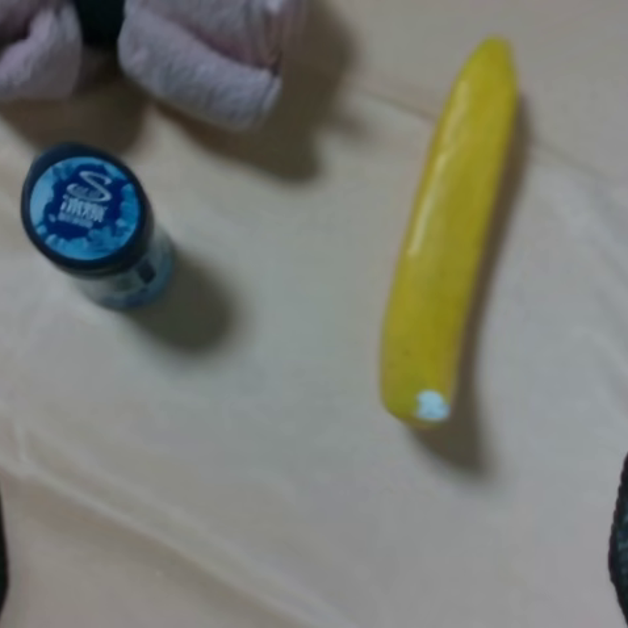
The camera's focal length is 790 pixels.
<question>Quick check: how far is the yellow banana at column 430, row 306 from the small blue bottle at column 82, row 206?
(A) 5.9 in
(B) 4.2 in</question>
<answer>(A)</answer>
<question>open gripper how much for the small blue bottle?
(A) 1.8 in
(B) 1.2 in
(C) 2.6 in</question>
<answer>(A)</answer>
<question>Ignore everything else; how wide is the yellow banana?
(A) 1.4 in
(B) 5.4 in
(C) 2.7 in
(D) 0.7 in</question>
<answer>(A)</answer>
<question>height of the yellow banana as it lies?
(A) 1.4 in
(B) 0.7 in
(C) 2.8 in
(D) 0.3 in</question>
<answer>(C)</answer>
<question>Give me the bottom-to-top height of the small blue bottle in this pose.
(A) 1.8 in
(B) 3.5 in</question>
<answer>(B)</answer>
